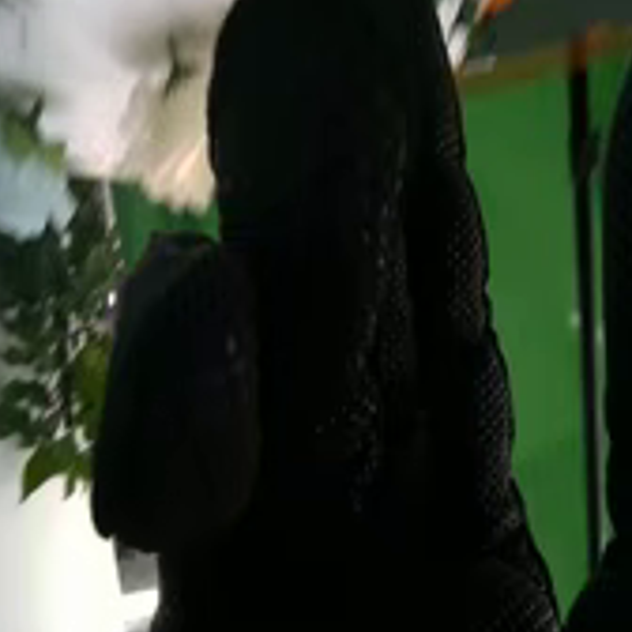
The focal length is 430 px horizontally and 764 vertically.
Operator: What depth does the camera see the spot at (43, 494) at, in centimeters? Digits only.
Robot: 287.0
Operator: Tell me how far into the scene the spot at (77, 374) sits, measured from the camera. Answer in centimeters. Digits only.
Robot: 290.2
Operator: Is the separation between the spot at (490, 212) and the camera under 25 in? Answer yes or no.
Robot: no
